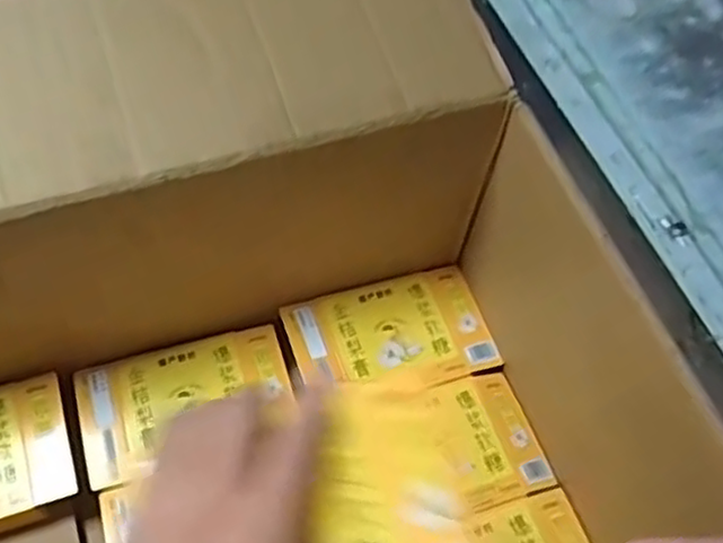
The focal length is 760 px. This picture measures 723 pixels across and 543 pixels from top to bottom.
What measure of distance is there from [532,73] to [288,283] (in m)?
0.271

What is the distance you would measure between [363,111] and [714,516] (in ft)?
1.067

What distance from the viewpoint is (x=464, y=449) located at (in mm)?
603

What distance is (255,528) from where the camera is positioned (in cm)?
29.8

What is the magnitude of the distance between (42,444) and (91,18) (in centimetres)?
32.0

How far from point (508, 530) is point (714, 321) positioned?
0.219 metres

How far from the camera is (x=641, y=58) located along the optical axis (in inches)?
23.89

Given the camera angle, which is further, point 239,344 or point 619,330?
point 239,344

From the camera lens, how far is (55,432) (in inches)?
22.73

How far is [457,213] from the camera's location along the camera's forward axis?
62.9 centimetres

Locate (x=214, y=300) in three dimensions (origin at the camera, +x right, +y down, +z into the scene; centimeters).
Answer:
(-13.3, 2.7, 67.5)

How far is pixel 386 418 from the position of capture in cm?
33.1

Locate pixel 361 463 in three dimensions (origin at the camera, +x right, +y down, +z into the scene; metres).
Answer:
(0.000, 0.085, 0.332)

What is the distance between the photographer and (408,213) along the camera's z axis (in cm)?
63.9

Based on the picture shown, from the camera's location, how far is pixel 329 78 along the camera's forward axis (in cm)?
51.8

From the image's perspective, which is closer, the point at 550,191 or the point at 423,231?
the point at 550,191

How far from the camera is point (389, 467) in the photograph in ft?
1.079

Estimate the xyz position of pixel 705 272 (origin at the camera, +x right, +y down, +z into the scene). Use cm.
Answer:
(21.9, 0.1, 49.6)

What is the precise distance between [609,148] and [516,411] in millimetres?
227

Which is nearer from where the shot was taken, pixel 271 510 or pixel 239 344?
pixel 271 510

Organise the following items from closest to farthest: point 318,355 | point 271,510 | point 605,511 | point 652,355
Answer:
point 271,510 < point 652,355 < point 605,511 < point 318,355

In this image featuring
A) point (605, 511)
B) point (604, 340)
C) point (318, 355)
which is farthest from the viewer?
point (318, 355)

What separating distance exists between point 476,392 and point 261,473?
1.131ft
